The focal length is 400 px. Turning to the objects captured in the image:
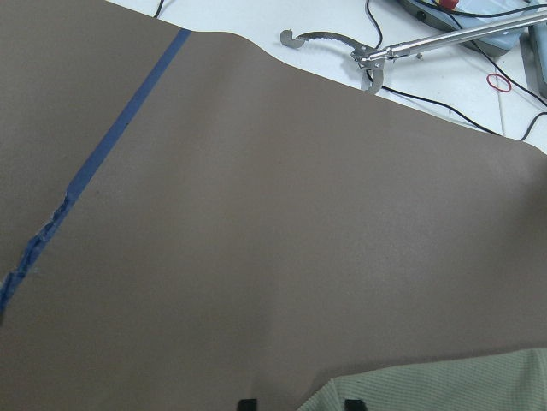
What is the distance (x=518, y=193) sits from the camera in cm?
34.1

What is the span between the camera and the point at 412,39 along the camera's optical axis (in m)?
0.648

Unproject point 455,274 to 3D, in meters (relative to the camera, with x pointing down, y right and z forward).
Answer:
(0.047, 0.130, 0.283)

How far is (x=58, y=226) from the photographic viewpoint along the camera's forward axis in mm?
242

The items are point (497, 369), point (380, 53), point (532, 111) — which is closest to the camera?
point (497, 369)

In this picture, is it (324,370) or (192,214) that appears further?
(192,214)

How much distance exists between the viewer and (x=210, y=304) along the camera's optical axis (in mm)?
236

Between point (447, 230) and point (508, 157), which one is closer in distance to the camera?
point (447, 230)

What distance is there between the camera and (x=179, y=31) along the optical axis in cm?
36.4

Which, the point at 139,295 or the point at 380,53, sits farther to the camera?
the point at 380,53

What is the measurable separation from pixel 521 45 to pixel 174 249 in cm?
76.3

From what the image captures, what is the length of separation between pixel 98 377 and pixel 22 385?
0.035m

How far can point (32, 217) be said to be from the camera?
0.241 metres

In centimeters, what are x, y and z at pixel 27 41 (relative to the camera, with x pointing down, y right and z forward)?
(-13.4, -19.8, 31.8)

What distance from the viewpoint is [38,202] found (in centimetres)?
24.7

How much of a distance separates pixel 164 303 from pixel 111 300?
29mm

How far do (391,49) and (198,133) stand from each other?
37.7 centimetres

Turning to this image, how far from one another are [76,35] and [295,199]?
233 mm

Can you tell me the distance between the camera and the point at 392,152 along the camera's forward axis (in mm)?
336

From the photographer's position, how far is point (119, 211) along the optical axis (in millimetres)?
256

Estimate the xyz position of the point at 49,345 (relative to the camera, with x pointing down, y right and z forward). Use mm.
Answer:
(72, -117, 207)

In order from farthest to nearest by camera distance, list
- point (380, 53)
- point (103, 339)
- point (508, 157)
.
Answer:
point (380, 53), point (508, 157), point (103, 339)

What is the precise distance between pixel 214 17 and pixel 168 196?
0.399 meters
